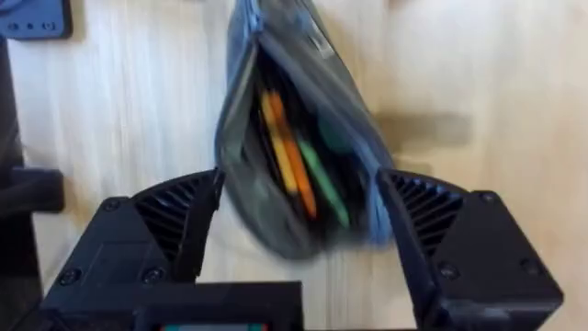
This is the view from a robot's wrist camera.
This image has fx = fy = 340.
**Please estimate how far the spot at 150,84 lies from the spot at 50,222. Answer in centimetres. Answer in a sentence.**
A string stretched from the spot at 150,84 to the spot at 50,222 would measure 18.9 cm.

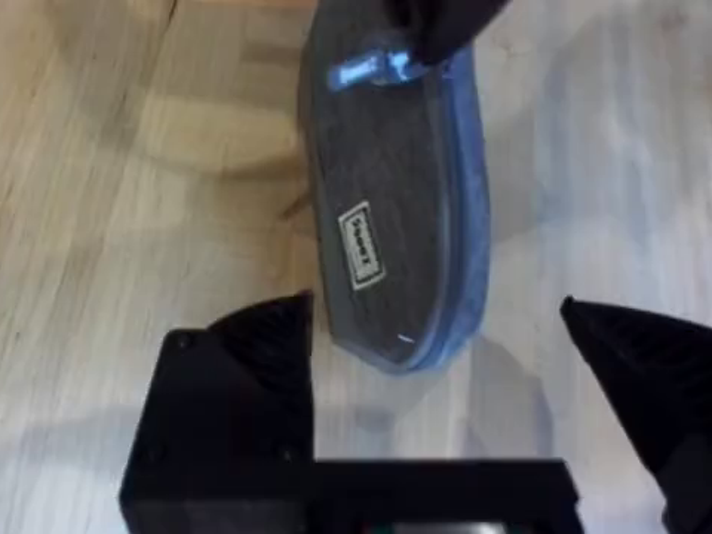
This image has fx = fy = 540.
**Please estimate how far the spot at 187,82 lies from the spot at 264,200. Answer in centimetres. Answer in a sentence.**
A string stretched from the spot at 187,82 to the spot at 264,200 would measure 8.7 cm.

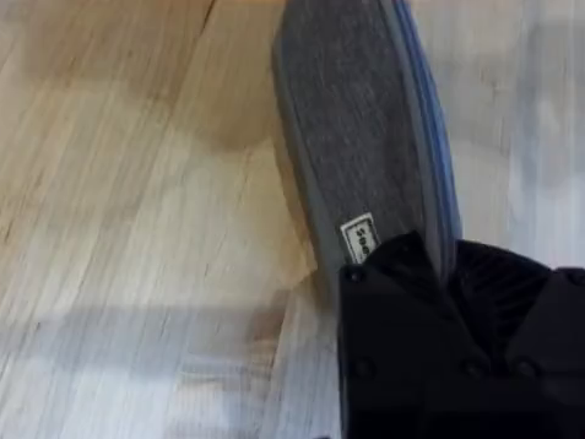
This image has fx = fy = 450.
**Please estimate how far the spot at 543,129 lies from the spot at 141,310. Answer in centimetres. Answer in a sentence.**
A string stretched from the spot at 543,129 to the spot at 141,310 would measure 31.0 cm.

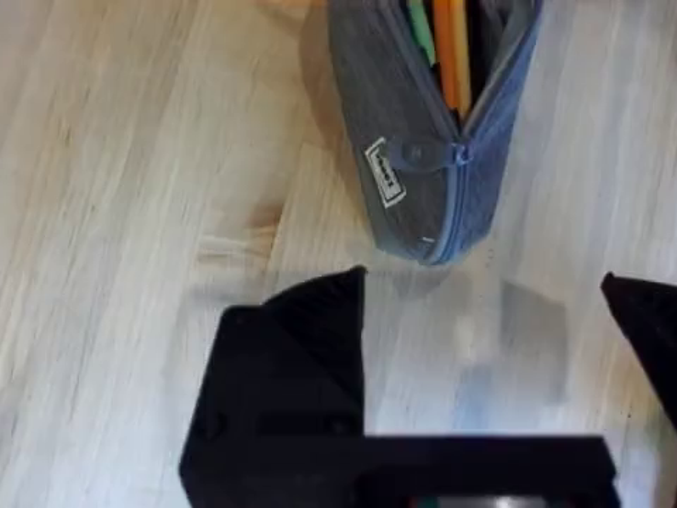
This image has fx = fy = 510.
**Please estimate how far the spot at 366,89 lies from the spot at 666,257. Answer in centimetres. Answer in a sentence.**
A string stretched from the spot at 366,89 to the spot at 666,257 would measure 22.8 cm.

